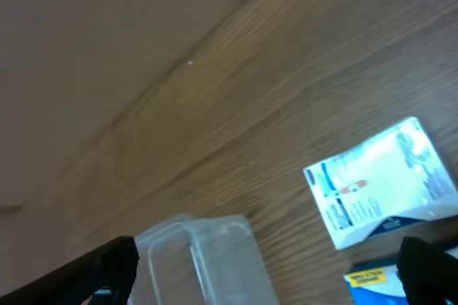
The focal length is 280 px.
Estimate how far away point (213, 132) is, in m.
0.381
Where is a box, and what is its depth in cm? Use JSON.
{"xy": [382, 185], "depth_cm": 22.5}
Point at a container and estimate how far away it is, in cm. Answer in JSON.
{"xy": [175, 274], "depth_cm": 40.8}
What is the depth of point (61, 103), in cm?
43.8
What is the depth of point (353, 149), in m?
0.237
